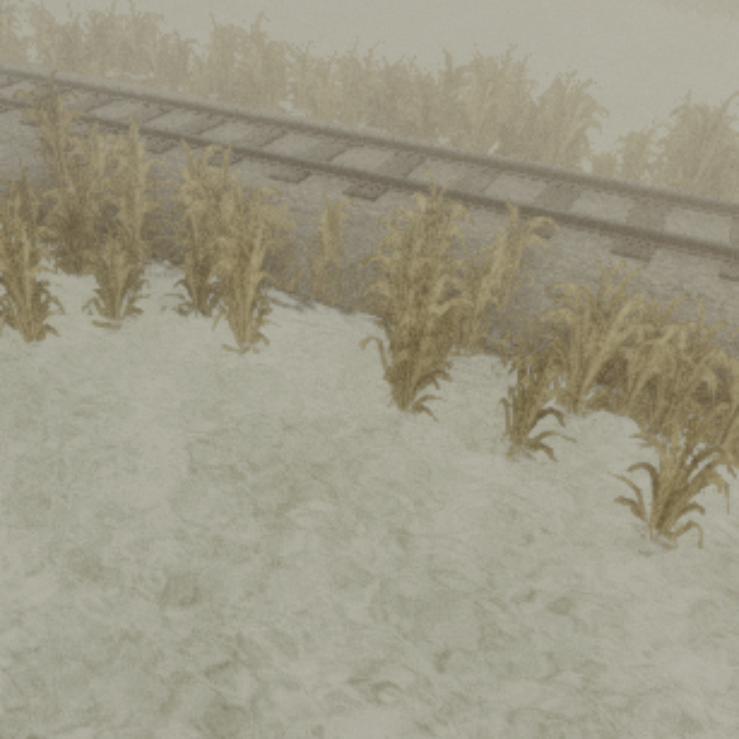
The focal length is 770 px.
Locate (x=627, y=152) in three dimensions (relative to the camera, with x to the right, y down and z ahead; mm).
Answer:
(4198, -3575, 14143)

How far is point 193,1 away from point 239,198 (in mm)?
24628

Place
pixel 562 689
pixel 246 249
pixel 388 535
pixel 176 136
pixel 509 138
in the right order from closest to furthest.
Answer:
pixel 562 689 → pixel 388 535 → pixel 246 249 → pixel 176 136 → pixel 509 138

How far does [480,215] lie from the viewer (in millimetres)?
11065

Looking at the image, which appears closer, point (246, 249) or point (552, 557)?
point (552, 557)

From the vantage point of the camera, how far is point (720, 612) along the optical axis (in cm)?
692

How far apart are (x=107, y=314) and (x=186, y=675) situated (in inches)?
201

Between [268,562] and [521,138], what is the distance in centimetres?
1058

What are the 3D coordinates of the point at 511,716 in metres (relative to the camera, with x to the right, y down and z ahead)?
(1.03, 2.61, 5.77)

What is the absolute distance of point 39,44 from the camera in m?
19.8

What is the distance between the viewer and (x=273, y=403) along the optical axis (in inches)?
346

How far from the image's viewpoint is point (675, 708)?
6025 mm

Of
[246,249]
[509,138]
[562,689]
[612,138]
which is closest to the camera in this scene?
[562,689]

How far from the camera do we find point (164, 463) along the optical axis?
7683 mm

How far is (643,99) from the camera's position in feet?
69.4

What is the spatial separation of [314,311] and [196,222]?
77.5 inches

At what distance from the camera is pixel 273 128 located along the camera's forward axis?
1346cm

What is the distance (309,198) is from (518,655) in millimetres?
7180

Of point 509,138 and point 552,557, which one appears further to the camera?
point 509,138

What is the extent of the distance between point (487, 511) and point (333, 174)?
6.16m

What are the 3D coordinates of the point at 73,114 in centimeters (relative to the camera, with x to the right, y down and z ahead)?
(-432, -366, 1096)

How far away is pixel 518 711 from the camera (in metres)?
5.81

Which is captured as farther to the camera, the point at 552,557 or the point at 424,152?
the point at 424,152
